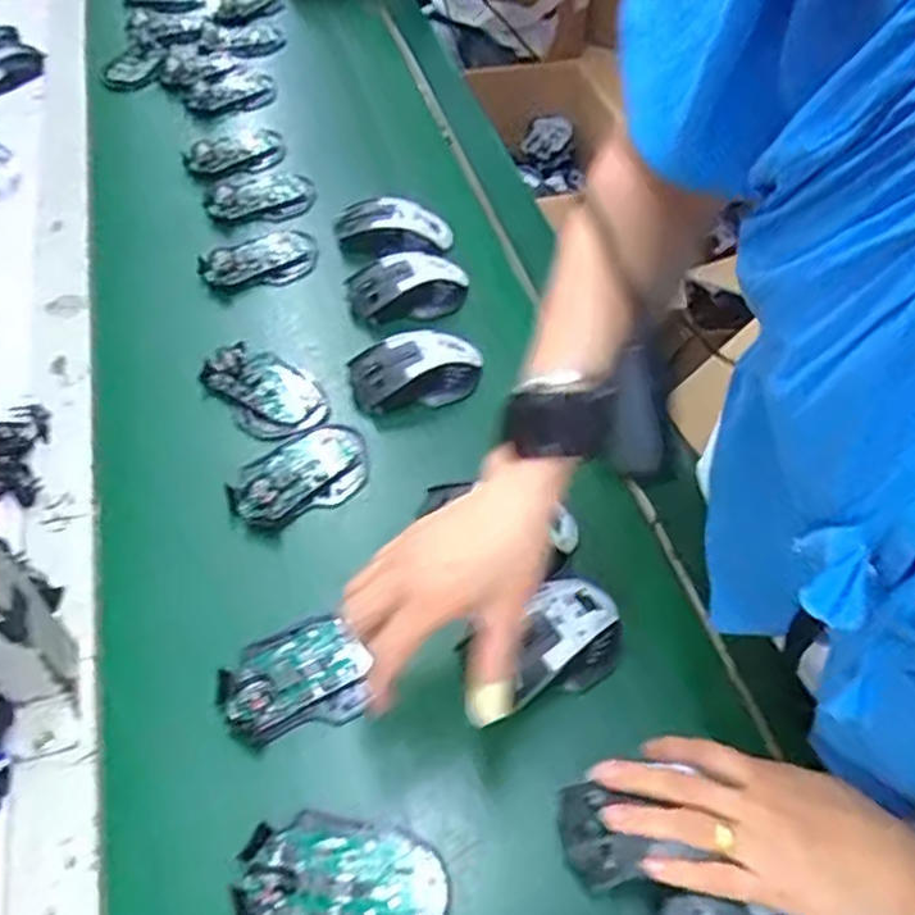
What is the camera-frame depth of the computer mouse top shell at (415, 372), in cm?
67.9
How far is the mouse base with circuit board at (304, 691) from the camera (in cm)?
51.3
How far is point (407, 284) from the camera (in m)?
0.73
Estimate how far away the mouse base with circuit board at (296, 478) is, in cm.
61.8
